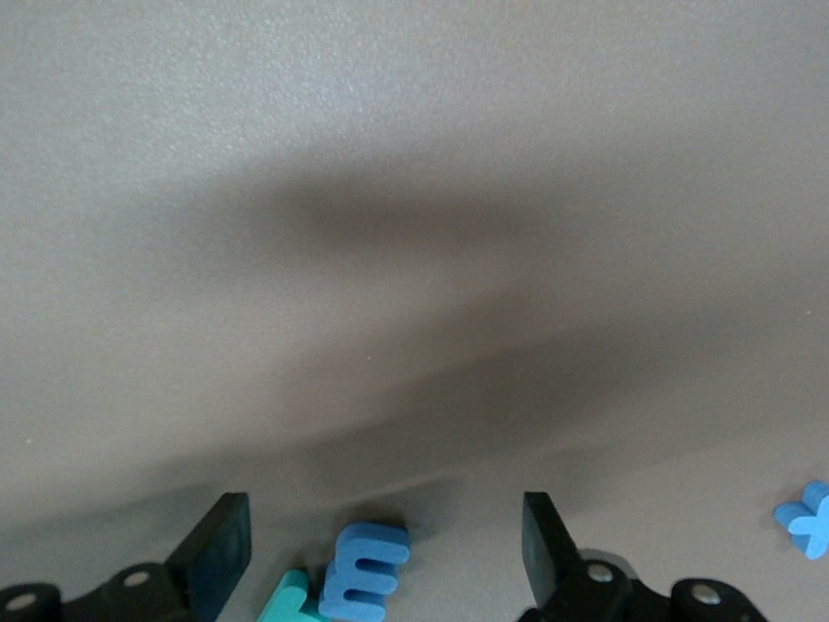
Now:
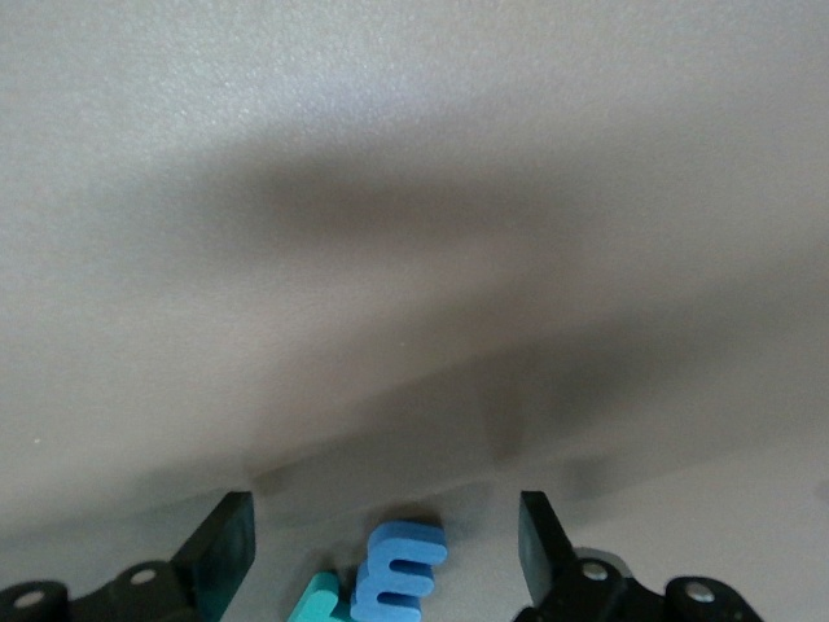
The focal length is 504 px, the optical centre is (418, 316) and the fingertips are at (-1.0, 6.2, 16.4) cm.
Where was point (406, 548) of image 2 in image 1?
[371, 548]
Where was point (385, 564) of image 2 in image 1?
[351, 562]
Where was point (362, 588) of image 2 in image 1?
[329, 586]
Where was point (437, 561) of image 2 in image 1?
[400, 561]
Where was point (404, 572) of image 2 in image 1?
[370, 570]
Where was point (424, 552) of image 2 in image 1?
[388, 552]
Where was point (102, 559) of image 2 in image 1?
[98, 555]
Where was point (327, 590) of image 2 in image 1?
[296, 586]
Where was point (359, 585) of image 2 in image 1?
[327, 582]
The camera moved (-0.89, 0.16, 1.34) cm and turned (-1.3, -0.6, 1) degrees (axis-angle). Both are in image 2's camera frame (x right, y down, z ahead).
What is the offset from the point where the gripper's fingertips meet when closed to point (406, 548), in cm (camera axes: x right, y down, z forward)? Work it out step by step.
Match in image 1: (371, 548)
Lens distortion: small
With the camera's turn undone = (371, 548) rotated by (1.3, 0.6, -1) degrees = (381, 535)
Shift in x = 381 - 406 = -25 px
Pixels from centre = 381 - 418 = -37 px
Depth = (focal length · move right - pixels from centre · move ahead) / shift = (504 · (-0.89) - (-37) · 1.34) / (-25) = (-448.56 - (-49.58)) / (-25) = -398.98 / (-25) = 16.0 cm
Right of the camera = (x - centre x) · depth / focal length = (406 - 418) · 16.0 / 504 = -0.4 cm
Down from the camera = (y - centre y) · depth / focal length = (548 - 316) · 16.0 / 504 = 7.4 cm
Offset = (right, down, depth) - fingertips = (-0.4, 7.4, 16.0) - (-1.0, 6.2, 16.4) = (0.6, 1.2, -0.4) cm
Is that point where the fingertips would close? maybe
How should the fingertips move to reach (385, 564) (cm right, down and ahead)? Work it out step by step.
Match in image 1: (351, 562)
Lens distortion: small
With the camera's turn undone = (351, 562) rotated by (1.3, 0.6, -1) degrees = (361, 549)
Shift in x = 361 - 385 = -24 px
Pixels from centre = 361 - 418 = -57 px
Depth = (focal length · move right - pixels from centre · move ahead) / shift = (504 · (-0.89) - (-57) · 1.34) / (-24) = (-448.56 - (-76.38)) / (-24) = -372.18 / (-24) = 15.5 cm
Right of the camera = (x - centre x) · depth / focal length = (385 - 418) · 15.5 / 504 = -1.0 cm
Down from the camera = (y - centre y) · depth / focal length = (564 - 316) · 15.5 / 504 = 7.6 cm
Offset = (right, down, depth) - fingertips = (-1.0, 7.6, 15.5) - (-1.0, 6.2, 16.4) = (0.0, 1.4, -0.9) cm
Is that point where the fingertips would close? maybe
